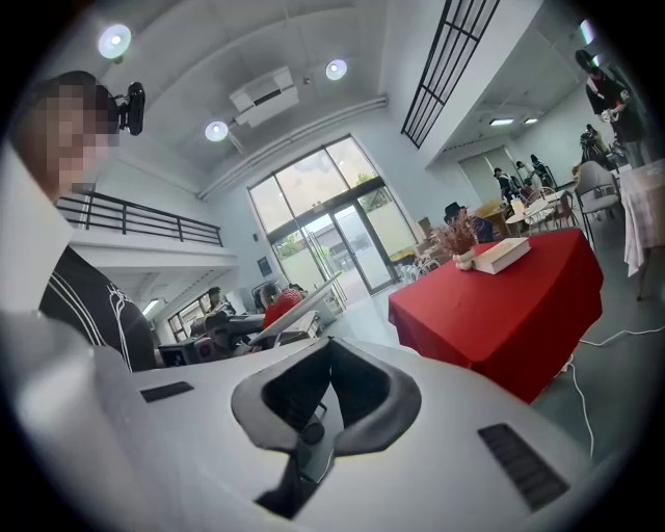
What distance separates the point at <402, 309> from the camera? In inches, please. About 24.9 in.
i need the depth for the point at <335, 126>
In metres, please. About 3.654 m.
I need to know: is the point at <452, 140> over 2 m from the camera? Yes.
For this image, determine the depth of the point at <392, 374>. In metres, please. About 0.061 m.
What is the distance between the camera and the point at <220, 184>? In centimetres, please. About 351.7 cm.
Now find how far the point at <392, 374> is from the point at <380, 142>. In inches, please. About 197.6 in.
